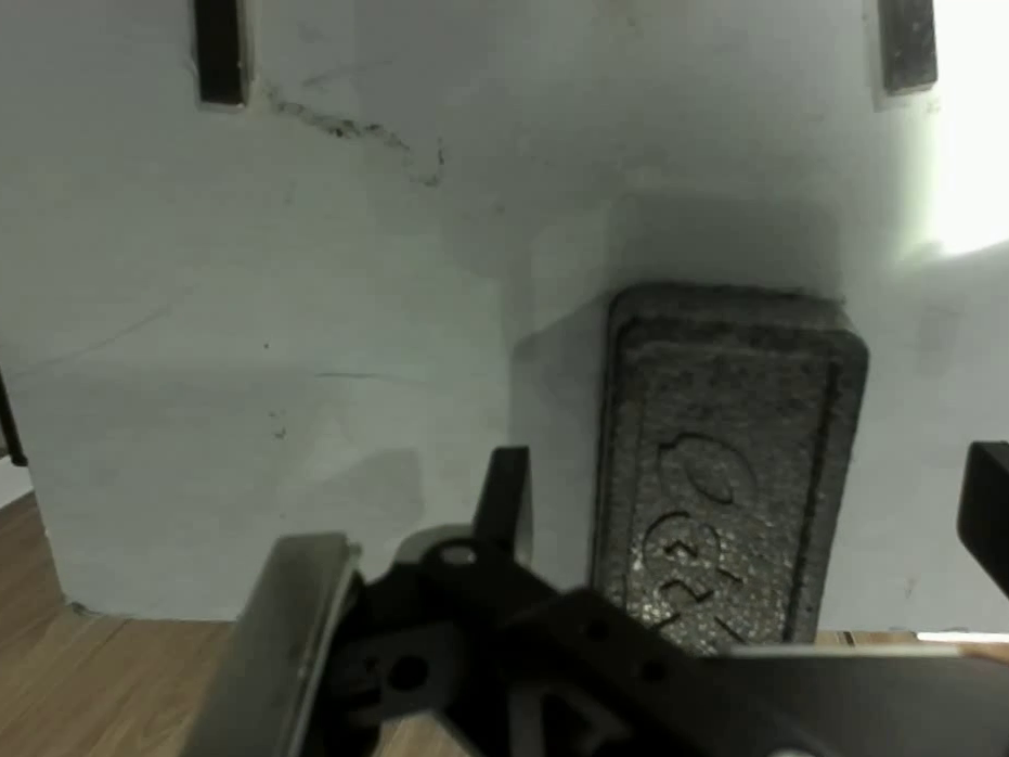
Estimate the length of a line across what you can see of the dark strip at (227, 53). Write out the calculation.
True size ≈ 1.2 cm
Edge pixels: (194, 55), (247, 52)
Size in the image = √((247 − 194)² + (55 − 52)²) = 53 px
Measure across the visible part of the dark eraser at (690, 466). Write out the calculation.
True size ≈ 4.8 cm
Edge pixels: (597, 458), (844, 480)
Size in the image = √((844 − 597)² + (480 − 458)²) = 248 px
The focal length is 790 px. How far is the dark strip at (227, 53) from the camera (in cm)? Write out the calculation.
Depth = focal length × true size ÷ size in the image = 790 × 1.2 ÷ 53 = 17.9 cm
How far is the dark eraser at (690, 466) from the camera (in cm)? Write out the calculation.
Depth = focal length × true size ÷ size in the image = 790 × 4.8 ÷ 248 = 15.3 cm
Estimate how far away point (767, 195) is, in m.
0.17
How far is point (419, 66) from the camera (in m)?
0.17
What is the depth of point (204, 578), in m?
0.21
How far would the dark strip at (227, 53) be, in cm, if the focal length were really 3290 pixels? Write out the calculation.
Depth = focal length × true size ÷ size in the image = 3290 × 1.2 ÷ 53 = 74.5 cm
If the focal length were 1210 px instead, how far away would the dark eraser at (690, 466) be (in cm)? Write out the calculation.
Depth = focal length × true size ÷ size in the image = 1210 × 4.8 ÷ 248 = 23.4 cm
